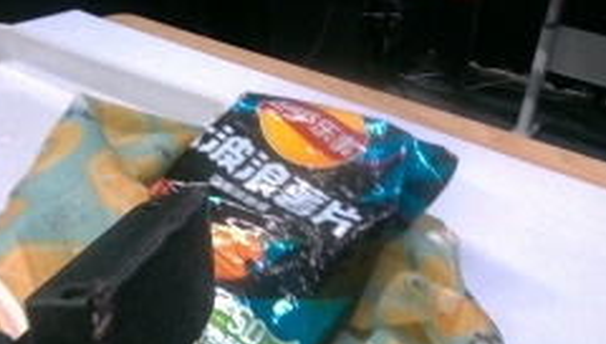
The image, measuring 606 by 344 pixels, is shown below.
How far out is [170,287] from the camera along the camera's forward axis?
8.3 centimetres

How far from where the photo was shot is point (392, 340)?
0.855ft

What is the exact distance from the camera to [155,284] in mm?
78

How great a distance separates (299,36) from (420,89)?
1.888ft

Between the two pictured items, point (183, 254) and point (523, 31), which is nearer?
point (183, 254)

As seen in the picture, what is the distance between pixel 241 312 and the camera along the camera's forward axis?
242 mm

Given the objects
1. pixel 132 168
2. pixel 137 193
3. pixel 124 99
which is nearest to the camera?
pixel 137 193

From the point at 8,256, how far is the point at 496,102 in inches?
78.16

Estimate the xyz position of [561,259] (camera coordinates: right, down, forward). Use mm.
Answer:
(179, 60, 357)

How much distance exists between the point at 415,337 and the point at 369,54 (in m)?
1.79

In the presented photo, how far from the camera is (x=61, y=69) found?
55.7cm

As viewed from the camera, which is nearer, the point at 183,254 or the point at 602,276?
the point at 183,254

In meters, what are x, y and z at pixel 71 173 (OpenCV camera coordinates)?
(-0.099, 0.001, 0.253)

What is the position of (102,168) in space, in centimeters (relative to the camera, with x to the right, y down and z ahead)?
(-8.8, -0.1, 25.7)

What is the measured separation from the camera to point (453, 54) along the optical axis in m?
1.87

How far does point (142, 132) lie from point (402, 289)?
164mm

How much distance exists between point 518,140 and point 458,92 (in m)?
1.59

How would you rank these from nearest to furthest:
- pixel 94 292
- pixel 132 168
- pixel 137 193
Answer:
pixel 94 292
pixel 137 193
pixel 132 168

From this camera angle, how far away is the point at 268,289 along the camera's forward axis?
247mm

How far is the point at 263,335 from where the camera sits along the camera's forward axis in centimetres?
24.0

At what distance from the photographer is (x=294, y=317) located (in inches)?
9.64

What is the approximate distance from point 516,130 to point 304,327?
171.0 centimetres

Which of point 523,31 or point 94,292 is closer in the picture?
point 94,292
